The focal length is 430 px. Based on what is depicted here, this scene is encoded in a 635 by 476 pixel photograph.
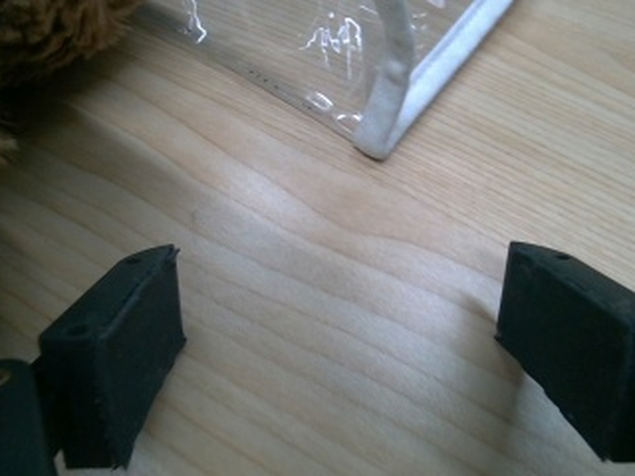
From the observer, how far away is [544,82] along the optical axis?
0.159 metres

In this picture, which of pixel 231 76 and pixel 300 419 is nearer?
pixel 300 419

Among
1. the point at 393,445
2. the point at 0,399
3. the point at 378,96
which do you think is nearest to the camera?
the point at 0,399

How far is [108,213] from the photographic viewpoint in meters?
0.130

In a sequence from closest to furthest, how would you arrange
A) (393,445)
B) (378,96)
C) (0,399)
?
(0,399) → (393,445) → (378,96)

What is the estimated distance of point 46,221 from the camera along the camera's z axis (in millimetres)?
128

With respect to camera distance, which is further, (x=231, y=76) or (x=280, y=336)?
(x=231, y=76)

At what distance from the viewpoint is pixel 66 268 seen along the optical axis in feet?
0.397

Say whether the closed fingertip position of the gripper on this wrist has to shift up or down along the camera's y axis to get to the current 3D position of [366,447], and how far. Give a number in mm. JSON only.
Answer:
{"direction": "down", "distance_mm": 43}

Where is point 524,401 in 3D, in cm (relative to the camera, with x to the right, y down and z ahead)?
(5.2, 4.1, 10.9)

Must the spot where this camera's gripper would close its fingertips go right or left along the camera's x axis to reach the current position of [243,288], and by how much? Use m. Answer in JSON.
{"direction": "left", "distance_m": 0.026}

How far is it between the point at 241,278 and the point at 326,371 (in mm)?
35

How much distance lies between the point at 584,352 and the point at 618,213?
0.084 metres

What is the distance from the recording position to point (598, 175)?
141 millimetres

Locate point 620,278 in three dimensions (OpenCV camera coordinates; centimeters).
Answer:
(8.7, 1.2, 12.6)

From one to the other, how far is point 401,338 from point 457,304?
19 millimetres

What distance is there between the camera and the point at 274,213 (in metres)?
0.131

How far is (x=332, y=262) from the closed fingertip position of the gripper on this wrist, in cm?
1.2

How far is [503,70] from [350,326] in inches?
4.51

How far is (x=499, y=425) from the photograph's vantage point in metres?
0.106

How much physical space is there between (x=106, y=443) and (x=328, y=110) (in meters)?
0.121

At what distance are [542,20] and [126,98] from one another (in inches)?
6.50

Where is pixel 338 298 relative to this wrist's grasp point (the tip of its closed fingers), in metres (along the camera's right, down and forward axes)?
(0.001, 0.010, 0.006)

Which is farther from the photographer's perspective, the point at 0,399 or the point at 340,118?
the point at 340,118

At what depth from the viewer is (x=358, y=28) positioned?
0.171 m

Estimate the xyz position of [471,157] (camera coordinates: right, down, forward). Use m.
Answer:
(0.050, -0.026, 0.143)

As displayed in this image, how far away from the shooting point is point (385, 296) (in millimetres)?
120
